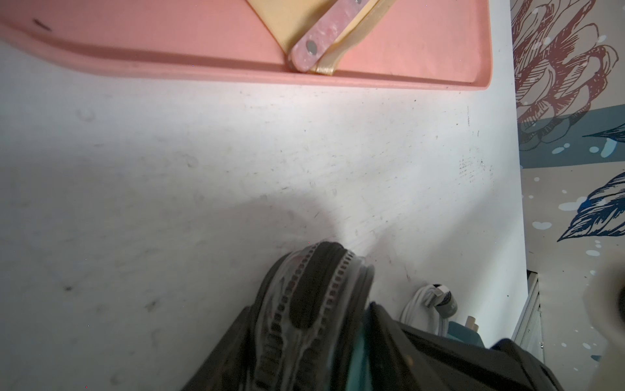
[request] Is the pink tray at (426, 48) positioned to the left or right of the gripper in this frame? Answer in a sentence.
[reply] Relative to the end effector, the pink tray falls on the right.
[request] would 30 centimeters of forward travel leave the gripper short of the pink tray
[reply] No.
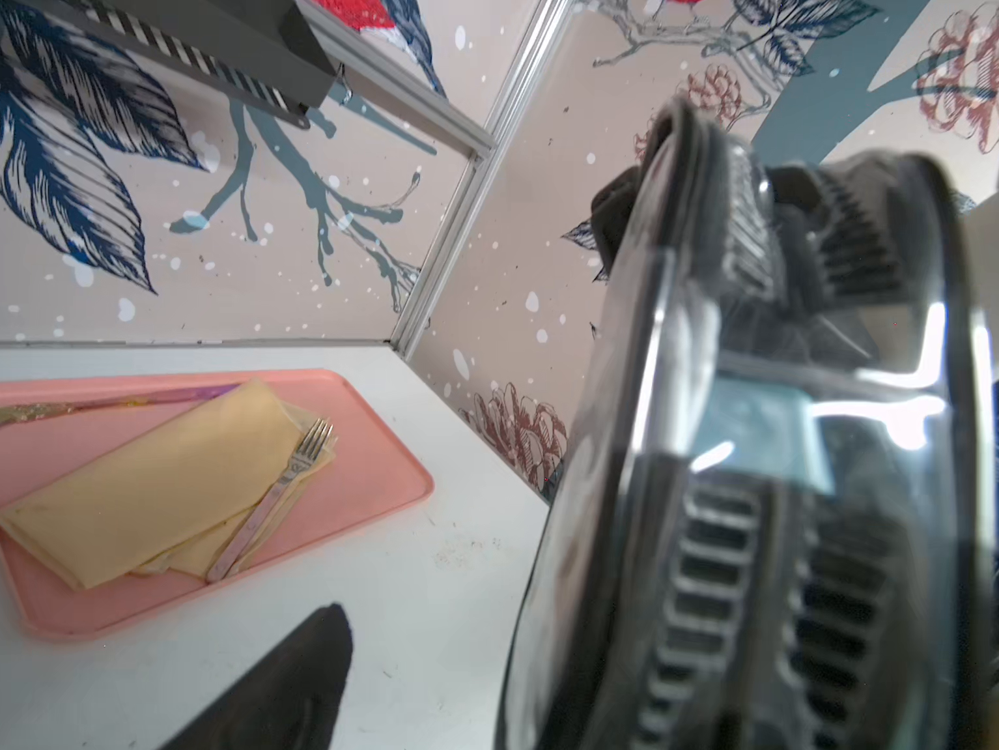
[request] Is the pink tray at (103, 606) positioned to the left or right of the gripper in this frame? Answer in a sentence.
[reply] Relative to the end effector, the pink tray falls on the left.
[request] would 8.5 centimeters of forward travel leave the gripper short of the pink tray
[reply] Yes.
